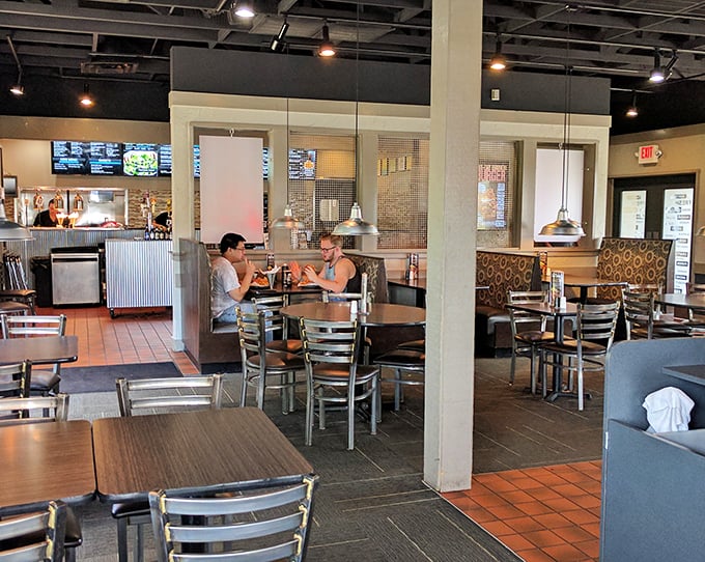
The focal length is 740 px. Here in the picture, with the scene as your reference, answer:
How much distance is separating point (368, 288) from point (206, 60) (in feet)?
10.9

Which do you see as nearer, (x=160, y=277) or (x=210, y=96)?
(x=210, y=96)

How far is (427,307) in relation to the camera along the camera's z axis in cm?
422

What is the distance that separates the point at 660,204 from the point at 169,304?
864 cm

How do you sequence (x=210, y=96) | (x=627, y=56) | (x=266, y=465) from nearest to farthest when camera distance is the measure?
1. (x=266, y=465)
2. (x=210, y=96)
3. (x=627, y=56)

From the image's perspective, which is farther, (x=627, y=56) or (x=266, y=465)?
(x=627, y=56)

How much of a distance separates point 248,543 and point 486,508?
129cm

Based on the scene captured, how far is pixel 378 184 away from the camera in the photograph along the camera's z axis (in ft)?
31.4

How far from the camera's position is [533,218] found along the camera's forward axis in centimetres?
1023

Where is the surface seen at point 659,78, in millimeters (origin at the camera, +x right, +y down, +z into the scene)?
(3571, -2354, 8633)

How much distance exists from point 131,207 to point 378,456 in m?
10.4

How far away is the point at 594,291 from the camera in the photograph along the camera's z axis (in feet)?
32.7

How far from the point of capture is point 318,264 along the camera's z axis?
9.13 meters

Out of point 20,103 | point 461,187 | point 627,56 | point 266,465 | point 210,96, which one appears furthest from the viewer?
point 20,103

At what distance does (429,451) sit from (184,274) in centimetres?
462

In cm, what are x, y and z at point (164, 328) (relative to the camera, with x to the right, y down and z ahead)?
(-257, 64, 1013)

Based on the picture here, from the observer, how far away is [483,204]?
10242mm

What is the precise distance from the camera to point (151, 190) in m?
13.9

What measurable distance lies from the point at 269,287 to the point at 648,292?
13.2 ft

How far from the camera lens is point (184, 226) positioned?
8.28m

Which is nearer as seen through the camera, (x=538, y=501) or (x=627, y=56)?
(x=538, y=501)

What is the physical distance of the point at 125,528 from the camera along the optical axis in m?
2.81

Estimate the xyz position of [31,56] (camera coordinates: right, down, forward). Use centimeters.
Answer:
(-499, -349, 1156)
